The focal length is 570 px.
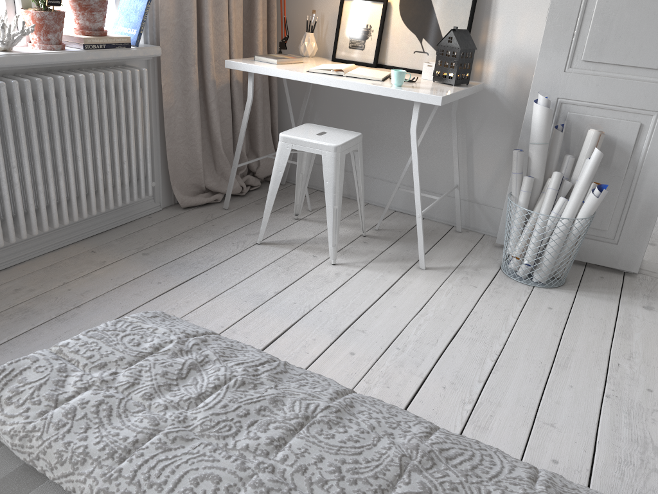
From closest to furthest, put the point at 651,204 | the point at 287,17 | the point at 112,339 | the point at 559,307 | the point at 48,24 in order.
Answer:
1. the point at 112,339
2. the point at 48,24
3. the point at 559,307
4. the point at 651,204
5. the point at 287,17

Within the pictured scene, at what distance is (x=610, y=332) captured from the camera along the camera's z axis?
2.24m

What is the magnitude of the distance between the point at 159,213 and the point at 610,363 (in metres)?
2.17

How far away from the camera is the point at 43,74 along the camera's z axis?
2196mm

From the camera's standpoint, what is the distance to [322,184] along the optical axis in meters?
3.48

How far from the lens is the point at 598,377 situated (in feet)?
6.40

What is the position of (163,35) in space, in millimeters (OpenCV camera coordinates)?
(-761, -962, 2622)

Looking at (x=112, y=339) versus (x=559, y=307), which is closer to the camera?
(x=112, y=339)

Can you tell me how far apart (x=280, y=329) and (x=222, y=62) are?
156 cm

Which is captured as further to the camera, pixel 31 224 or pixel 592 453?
pixel 31 224

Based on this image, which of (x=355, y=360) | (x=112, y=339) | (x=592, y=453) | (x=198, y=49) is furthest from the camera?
(x=198, y=49)

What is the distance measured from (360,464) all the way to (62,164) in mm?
2010

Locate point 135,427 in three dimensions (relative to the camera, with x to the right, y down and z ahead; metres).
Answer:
(-0.25, 0.23, 0.73)

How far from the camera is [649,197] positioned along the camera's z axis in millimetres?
2583

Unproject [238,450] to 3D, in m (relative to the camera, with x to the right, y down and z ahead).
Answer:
(-0.11, 0.25, 0.70)

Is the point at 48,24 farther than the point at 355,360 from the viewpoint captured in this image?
Yes

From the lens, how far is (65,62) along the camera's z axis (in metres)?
2.21

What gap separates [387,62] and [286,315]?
60.1 inches

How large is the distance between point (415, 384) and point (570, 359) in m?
0.63

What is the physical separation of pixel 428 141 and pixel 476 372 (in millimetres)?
1513

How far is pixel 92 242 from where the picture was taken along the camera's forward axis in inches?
101

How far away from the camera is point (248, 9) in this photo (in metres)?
3.04

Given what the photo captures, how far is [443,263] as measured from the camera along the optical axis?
2.69m
